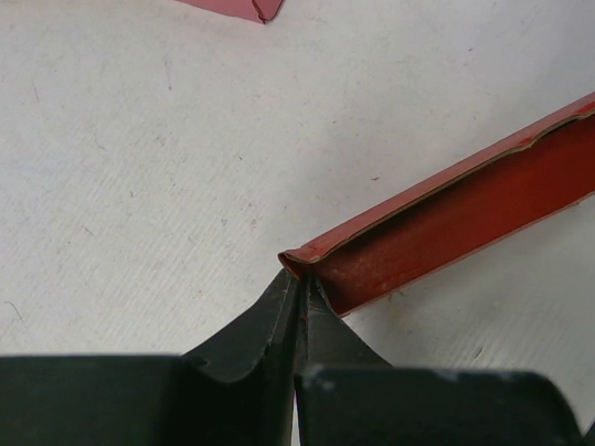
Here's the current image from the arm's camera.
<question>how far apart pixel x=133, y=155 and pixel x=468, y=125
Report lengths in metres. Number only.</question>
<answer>0.197</answer>
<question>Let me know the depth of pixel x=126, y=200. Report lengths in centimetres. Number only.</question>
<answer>26.8</answer>
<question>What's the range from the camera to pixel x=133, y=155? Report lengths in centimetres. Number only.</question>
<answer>27.3</answer>
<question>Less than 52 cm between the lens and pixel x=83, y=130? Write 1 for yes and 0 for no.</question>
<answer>1</answer>
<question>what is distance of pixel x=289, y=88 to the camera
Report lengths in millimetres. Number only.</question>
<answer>254</answer>
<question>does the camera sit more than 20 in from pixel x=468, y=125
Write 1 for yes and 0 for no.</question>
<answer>0</answer>
